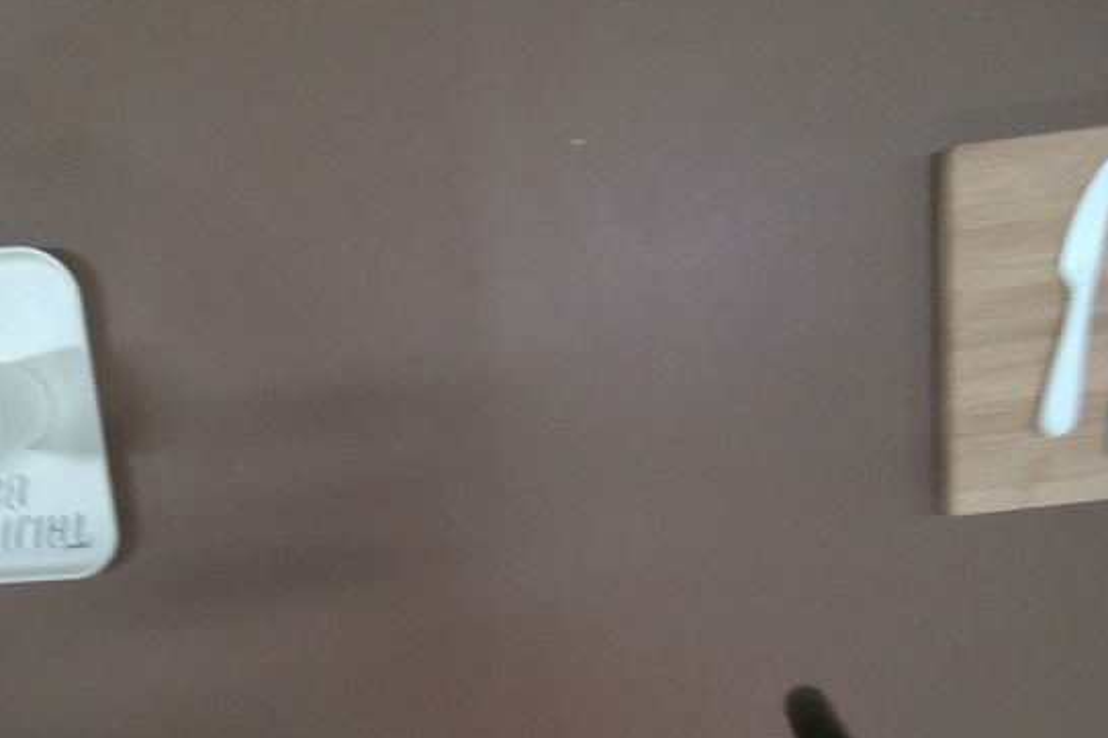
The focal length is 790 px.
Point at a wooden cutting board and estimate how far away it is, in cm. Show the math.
Location: (1008, 195)
Edge pixels: (1039, 137), (1039, 505)
Size in pixels = 505 - 137 = 368 px
Physical size ≈ 23.7 cm
Depth = focal length * physical size / size in pixels = 790 * 23.7 / 368 = 50.9 cm
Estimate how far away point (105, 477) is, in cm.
53.5
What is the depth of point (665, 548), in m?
0.550
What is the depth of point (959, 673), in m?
0.569
